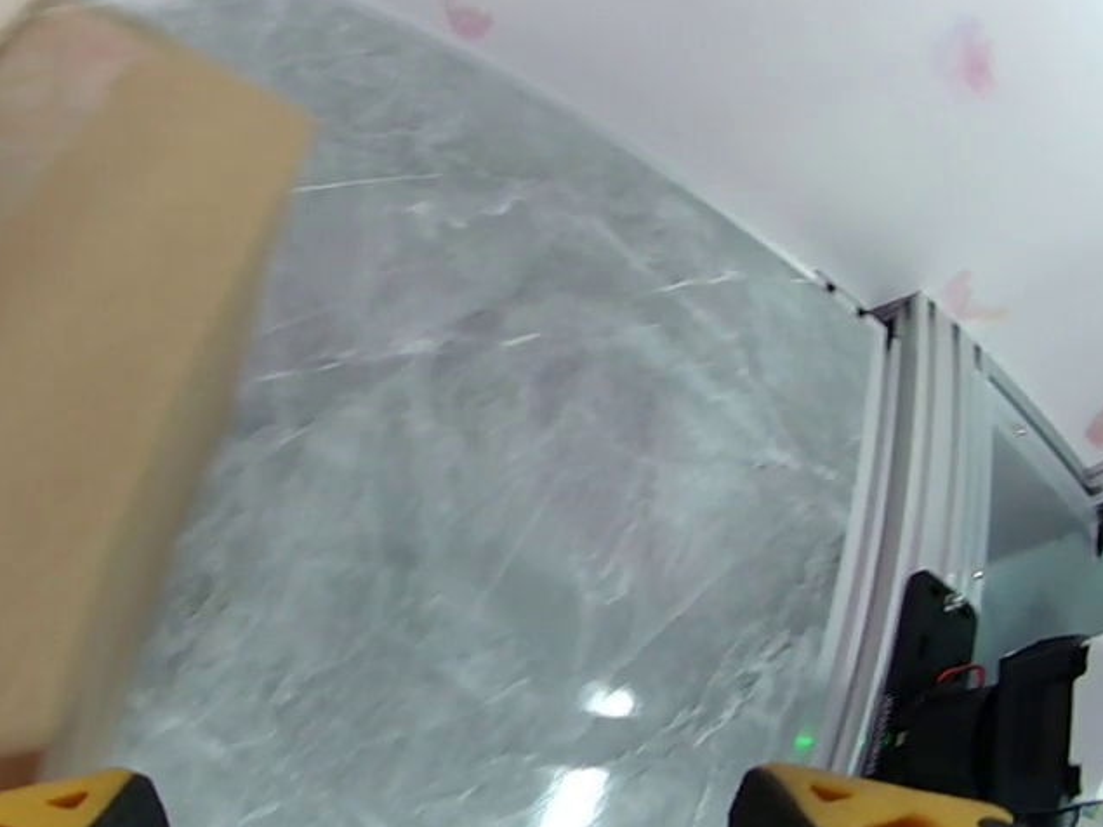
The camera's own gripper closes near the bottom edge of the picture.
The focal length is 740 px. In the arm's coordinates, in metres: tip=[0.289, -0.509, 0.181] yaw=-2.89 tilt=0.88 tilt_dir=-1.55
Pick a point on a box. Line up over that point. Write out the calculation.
Box: pixel (2, 381)
Going straight down, the gripper lands at: (336, 752)
Error right in the picture ≈ -0.070 m
Error up in the picture ≈ 0.055 m
Picture right, in the arm's axes = (cos(yaw), sin(yaw)) = (cos(-2.89), sin(-2.89)) = (-0.969, -0.249)
Picture up, in the arm's axes = (-sin(yaw), cos(yaw)) = (0.249, -0.969)
Move = error right × picture right + error up × picture up = -0.070 × (-0.969, -0.249) + 0.055 × (0.249, -0.969) = (0.082, -0.036) m
Target = tip + move = (0.289, -0.509) + (0.082, -0.036) = (0.371, -0.545) m
Length of the move = √(0.082² + (-0.036)²) = 0.090 m
Lined up before the move (within 0.02 m)? 0.090 ≥ 0.02, so no
